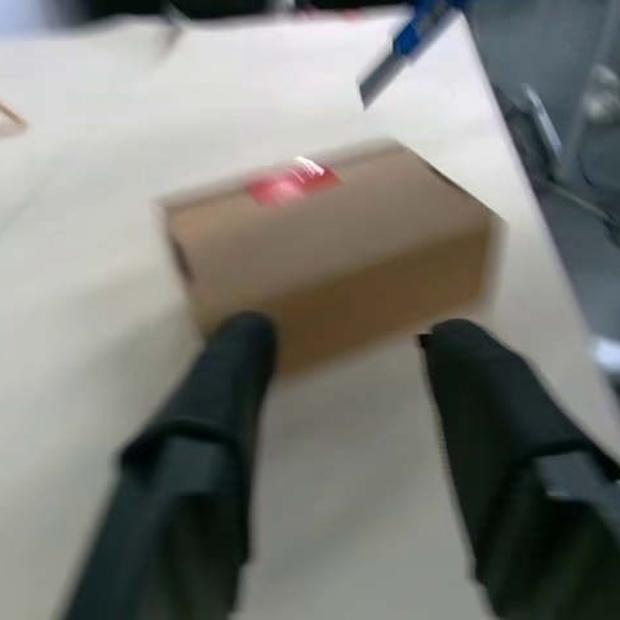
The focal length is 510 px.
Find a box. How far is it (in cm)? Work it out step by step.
Location: (358, 246)
Opposite edges: (190, 299), (479, 204)
Span in pixels = √((479 − 190)² + (299 − 204)²) = 304 px
Real span ≈ 14.0 cm
Distance = focal length × real span ÷ span in pixels = 510 × 14.0 ÷ 304 = 23.5 cm
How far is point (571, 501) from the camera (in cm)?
7.0
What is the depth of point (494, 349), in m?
0.091
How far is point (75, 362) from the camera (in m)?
0.265
